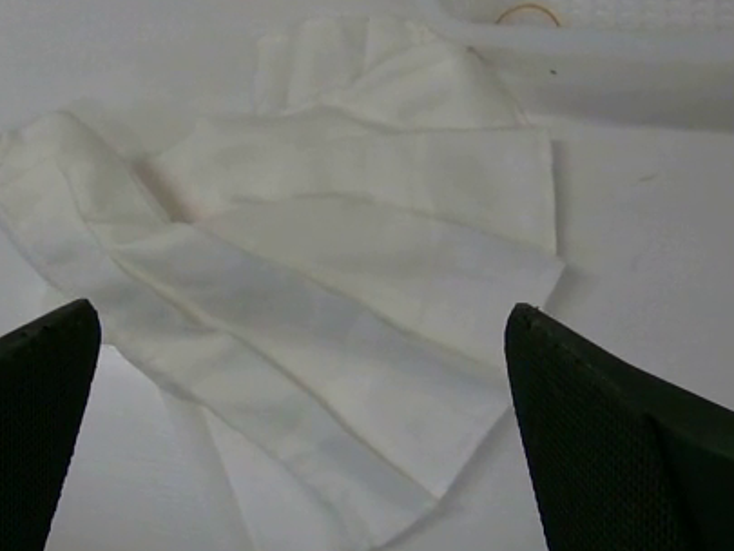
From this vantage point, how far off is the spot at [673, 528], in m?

0.080 metres

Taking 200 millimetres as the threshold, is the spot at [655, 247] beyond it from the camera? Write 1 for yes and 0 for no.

1

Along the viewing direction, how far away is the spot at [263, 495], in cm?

46.8 centimetres

